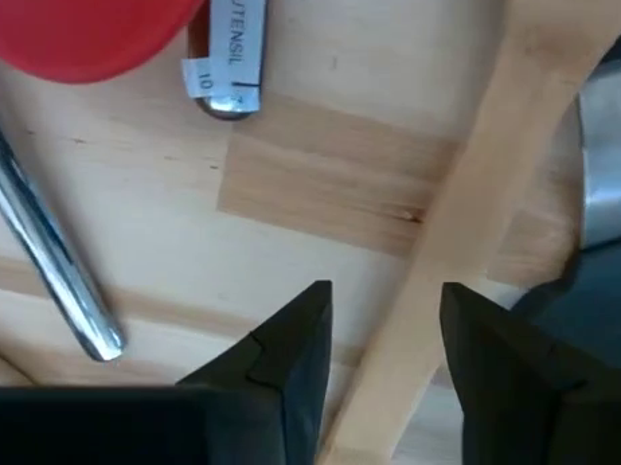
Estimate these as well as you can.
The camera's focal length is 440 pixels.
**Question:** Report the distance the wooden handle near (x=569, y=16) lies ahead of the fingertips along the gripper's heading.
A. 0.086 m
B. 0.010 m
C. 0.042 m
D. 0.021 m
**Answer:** B. 0.010 m

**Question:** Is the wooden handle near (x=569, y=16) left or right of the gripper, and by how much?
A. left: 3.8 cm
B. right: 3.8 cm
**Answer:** B. right: 3.8 cm

